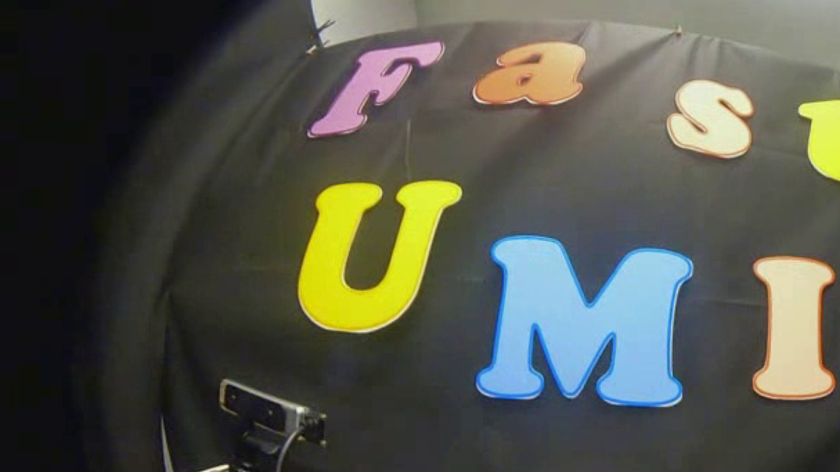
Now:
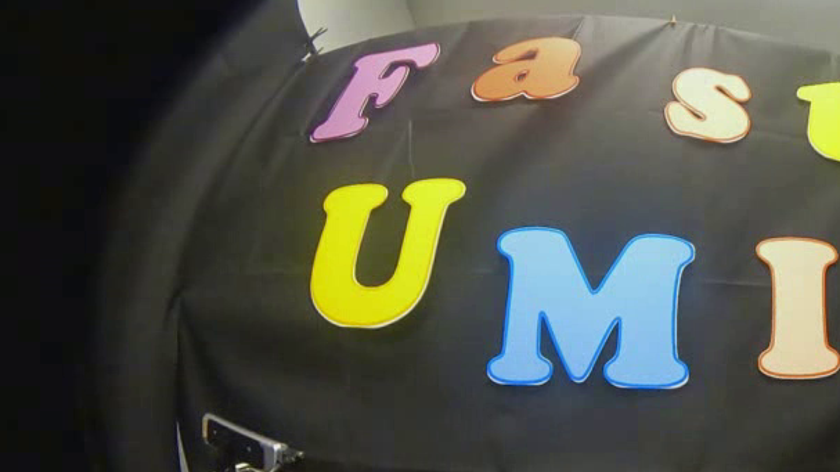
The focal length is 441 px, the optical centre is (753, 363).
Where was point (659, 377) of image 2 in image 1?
[652, 394]
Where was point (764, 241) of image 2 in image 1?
[762, 259]
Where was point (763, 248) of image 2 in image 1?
[760, 266]
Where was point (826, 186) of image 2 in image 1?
[825, 205]
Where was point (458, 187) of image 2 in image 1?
[454, 191]
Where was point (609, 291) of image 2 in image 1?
[604, 305]
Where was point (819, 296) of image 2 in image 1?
[815, 317]
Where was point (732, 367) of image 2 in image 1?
[726, 386]
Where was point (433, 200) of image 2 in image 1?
[428, 202]
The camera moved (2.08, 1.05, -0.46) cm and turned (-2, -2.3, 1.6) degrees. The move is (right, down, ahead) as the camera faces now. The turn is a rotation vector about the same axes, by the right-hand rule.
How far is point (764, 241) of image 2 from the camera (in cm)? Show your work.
Same point in image 1: (762, 259)
Lens distortion: too large to triangulate
Depth ≈ 78.9 cm
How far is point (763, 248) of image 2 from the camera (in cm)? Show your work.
Same point in image 1: (760, 266)
Lens distortion: too large to triangulate
Depth ≈ 78.7 cm
